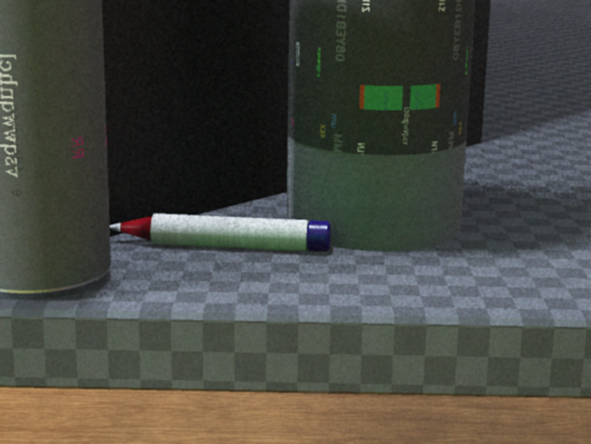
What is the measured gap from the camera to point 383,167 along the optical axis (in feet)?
1.468

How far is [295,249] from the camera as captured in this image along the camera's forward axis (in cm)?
45.4

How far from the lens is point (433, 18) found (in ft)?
1.425

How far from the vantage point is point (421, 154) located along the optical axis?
1.474 feet

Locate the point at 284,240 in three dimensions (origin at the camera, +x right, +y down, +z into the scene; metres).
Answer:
(-0.004, 0.007, 0.451)

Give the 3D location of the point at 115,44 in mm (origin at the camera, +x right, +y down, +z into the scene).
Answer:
(-72, -71, 451)

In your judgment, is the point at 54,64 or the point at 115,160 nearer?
the point at 54,64

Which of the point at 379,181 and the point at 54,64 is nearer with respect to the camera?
the point at 54,64

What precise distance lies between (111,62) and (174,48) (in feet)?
0.107

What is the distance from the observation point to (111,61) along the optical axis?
0.451m

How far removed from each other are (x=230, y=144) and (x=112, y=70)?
75 mm

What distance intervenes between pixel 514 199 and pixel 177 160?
6.39 inches

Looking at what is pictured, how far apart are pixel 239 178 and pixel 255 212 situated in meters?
0.019

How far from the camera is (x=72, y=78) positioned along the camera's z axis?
381 millimetres

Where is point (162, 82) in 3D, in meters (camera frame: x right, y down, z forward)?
(-0.056, -0.058, 0.472)

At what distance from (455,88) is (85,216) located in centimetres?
15.7

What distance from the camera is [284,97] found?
52.5 centimetres

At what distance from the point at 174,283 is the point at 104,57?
0.098 meters

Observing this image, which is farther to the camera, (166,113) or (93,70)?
(166,113)

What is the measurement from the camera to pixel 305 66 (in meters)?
0.452

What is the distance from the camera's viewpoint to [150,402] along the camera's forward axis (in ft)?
6.059
